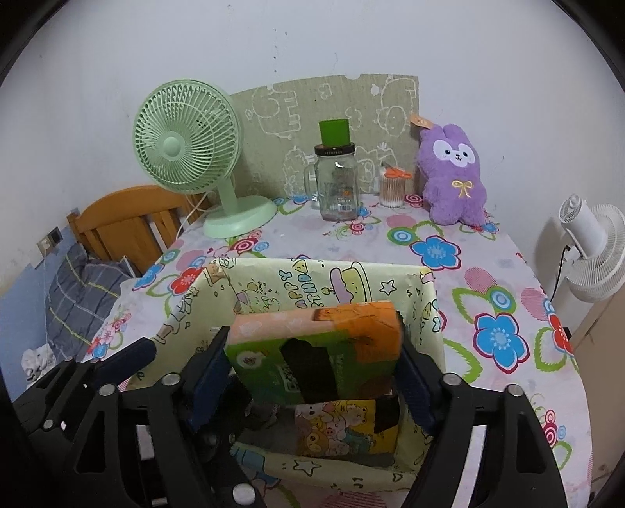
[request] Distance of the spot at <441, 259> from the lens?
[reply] It's about 32.3 cm away.
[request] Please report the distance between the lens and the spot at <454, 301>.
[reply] Its depth is about 25.8 cm.
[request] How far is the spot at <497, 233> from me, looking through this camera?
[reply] The spot at <497, 233> sits about 35.3 cm away.
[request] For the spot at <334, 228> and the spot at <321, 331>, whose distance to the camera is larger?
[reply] It would be the spot at <334, 228>.
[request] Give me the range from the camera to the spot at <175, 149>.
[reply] Approximately 30.7 cm.
